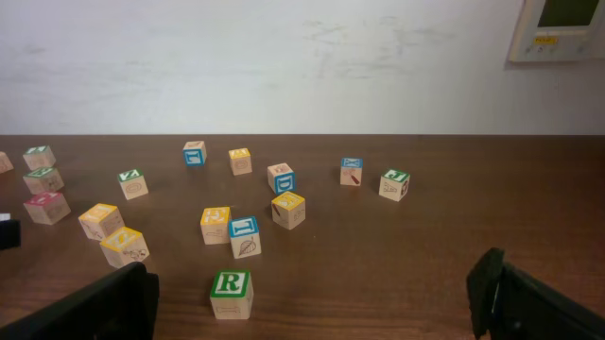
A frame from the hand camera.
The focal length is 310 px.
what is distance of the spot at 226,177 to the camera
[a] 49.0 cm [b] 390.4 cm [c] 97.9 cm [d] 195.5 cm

a

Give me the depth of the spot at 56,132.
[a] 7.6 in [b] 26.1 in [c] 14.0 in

b

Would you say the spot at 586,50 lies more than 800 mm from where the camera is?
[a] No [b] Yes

a

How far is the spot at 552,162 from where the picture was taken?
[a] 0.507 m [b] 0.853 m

a

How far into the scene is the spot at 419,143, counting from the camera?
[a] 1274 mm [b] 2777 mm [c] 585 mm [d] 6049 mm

c

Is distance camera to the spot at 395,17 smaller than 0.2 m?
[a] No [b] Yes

a

